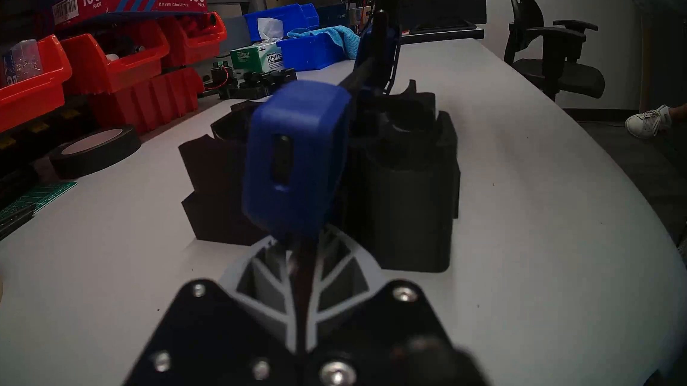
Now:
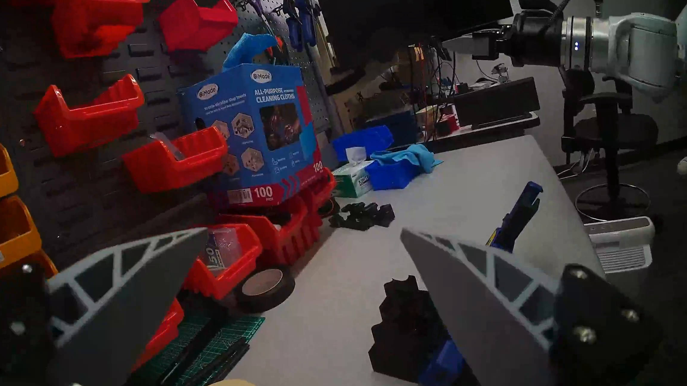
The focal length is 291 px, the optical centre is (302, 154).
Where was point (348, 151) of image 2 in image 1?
[260, 22]
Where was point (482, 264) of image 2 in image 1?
on the gripper
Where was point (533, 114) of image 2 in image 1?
[478, 26]
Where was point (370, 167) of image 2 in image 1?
[283, 41]
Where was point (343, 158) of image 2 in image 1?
[256, 35]
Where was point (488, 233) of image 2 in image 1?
hidden
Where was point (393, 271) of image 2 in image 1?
hidden
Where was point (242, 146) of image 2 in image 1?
out of view
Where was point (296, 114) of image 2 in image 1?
out of view
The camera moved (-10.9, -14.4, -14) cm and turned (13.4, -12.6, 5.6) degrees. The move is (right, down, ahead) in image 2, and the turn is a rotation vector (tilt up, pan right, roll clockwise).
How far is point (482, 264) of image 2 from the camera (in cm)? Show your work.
Same point in image 1: it moves with the camera, so can't triangulate
Depth ≈ 7.5 cm
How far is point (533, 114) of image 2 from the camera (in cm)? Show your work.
Same point in image 1: (478, 26)
Lens distortion: too large to triangulate
Depth ≈ 102.7 cm
